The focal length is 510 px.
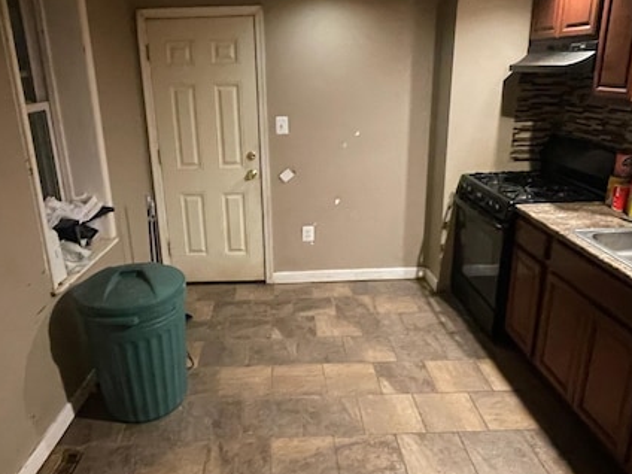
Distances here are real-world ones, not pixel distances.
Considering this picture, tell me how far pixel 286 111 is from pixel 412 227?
131 centimetres

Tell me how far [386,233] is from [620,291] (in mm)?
2044

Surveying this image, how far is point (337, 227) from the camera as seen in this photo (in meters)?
3.97

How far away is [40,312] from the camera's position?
219cm

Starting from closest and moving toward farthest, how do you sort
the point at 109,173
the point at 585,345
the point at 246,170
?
the point at 585,345 < the point at 109,173 < the point at 246,170

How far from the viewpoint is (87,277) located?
2.58 metres

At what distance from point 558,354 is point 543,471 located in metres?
0.58

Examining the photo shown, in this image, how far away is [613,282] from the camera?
2129mm

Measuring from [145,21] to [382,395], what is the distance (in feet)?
9.30

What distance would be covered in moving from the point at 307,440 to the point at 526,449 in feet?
3.19

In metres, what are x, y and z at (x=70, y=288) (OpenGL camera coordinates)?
(-1.20, -0.25, -2.41)

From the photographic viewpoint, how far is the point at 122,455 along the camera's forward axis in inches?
88.8

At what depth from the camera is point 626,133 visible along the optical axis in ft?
9.58

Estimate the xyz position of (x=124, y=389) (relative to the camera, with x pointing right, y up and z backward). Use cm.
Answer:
(-92, -73, -237)

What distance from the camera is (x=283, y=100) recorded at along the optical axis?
3.63m

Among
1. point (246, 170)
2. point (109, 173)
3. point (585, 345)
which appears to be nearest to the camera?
point (585, 345)

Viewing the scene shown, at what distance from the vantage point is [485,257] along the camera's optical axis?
3.18 meters

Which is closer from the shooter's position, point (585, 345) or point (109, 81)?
point (585, 345)

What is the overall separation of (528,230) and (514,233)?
0.14 m

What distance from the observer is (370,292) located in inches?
153

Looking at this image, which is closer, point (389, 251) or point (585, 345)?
point (585, 345)

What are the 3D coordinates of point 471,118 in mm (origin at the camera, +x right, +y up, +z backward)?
(1020, 784, -3447)

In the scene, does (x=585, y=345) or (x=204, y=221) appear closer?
(x=585, y=345)
